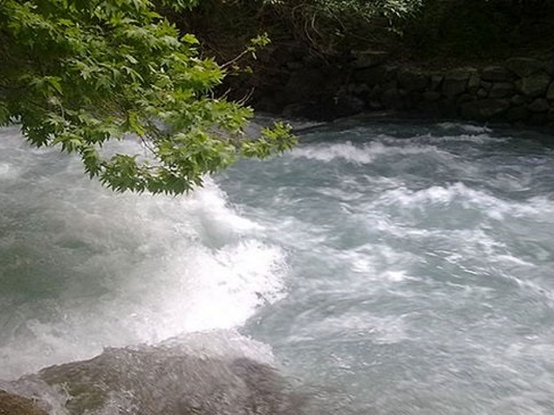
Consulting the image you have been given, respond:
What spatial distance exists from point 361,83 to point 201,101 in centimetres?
749

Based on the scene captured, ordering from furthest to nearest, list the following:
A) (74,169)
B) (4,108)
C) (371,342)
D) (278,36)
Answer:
(278,36), (74,169), (371,342), (4,108)

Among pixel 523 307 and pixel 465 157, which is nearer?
pixel 523 307

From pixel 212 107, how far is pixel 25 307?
6.14 ft

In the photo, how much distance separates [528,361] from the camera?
4.05m

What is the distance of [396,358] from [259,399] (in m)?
1.08

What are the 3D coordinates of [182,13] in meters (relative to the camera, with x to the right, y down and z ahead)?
(-1.48, -3.04, 9.53)

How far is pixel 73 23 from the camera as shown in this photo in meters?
3.25

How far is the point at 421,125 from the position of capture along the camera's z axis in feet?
32.8

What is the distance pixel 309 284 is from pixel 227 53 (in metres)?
5.90

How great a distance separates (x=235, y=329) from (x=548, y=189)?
16.0ft

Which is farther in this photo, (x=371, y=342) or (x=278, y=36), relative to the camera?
(x=278, y=36)

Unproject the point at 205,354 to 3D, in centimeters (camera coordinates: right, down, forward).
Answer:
(-44, 91, 374)

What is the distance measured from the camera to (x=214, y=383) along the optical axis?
345cm

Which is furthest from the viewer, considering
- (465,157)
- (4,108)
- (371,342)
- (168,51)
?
(465,157)

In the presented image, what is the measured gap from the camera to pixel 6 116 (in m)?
2.97

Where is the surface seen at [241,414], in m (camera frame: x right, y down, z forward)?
(-0.19, 1.11, 3.25)

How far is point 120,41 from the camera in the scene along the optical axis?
3.44 m

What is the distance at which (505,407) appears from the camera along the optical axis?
356 centimetres

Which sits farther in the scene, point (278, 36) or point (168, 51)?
point (278, 36)

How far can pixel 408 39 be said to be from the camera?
11.0 metres

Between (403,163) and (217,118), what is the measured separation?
5251 mm

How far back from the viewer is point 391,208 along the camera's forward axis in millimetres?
6804
